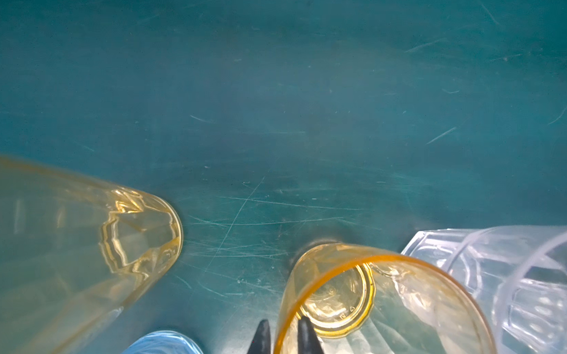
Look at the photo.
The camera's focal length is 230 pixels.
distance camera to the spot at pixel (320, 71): 7.2 in
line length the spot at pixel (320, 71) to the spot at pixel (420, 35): 3.2 in
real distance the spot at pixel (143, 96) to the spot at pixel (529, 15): 12.0 in
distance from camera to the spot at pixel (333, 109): 7.1 in
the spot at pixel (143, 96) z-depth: 7.0 in
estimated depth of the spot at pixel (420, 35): 7.4 in
